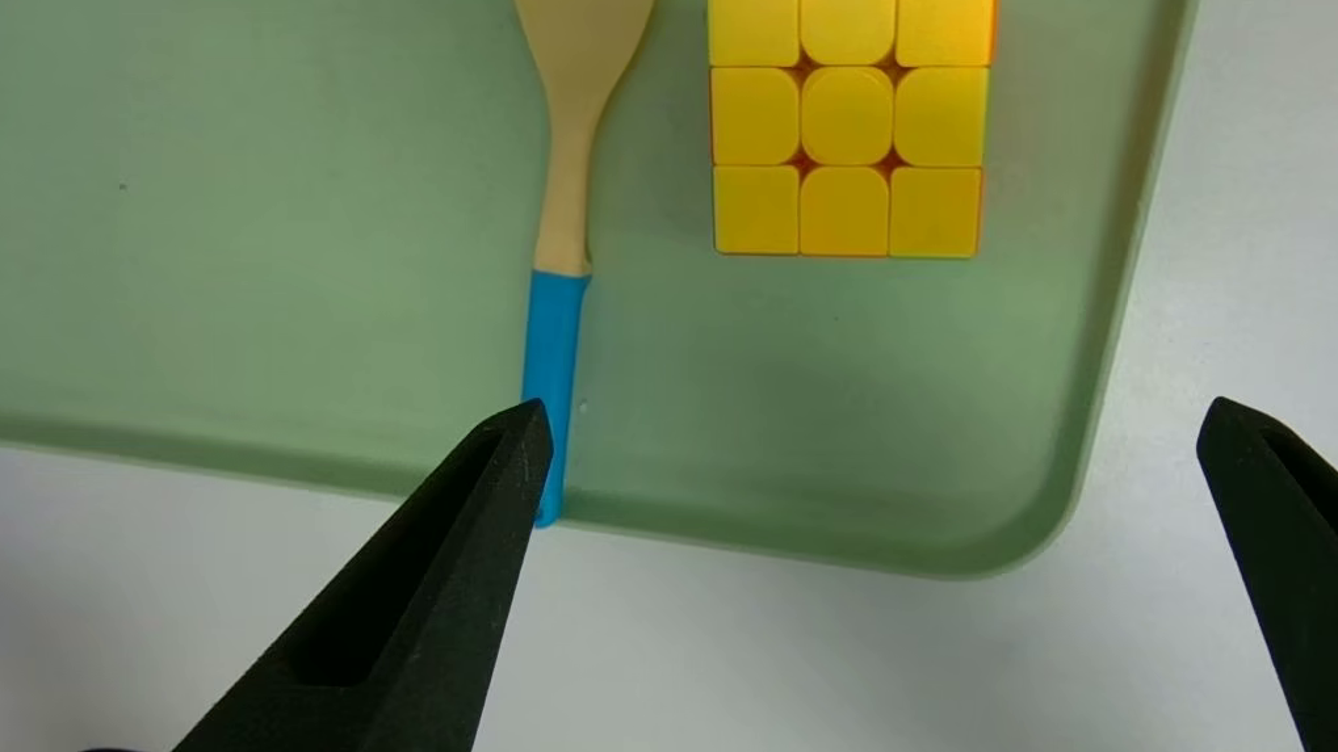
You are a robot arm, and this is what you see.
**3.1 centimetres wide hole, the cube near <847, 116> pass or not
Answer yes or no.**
yes

